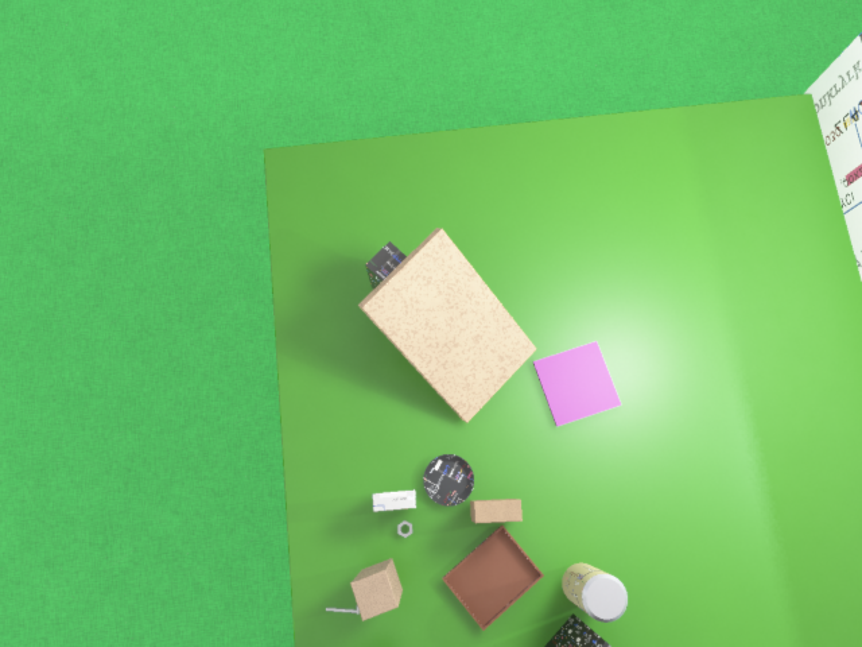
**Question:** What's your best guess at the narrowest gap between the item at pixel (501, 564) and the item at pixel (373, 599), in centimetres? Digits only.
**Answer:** 5.5

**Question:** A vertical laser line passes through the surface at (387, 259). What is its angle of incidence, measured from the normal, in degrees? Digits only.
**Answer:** 0

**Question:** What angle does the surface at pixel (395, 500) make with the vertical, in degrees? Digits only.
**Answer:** 90

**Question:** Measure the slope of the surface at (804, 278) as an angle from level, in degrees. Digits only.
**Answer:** 0

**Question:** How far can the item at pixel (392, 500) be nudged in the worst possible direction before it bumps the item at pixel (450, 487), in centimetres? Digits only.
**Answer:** 1.4

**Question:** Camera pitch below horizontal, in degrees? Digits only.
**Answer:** 77

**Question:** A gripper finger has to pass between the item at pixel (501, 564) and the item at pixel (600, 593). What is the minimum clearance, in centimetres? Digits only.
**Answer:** 2.6

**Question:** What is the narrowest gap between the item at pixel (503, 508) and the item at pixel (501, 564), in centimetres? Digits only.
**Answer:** 0.8

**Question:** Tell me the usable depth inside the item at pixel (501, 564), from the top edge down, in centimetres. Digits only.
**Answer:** 1.2

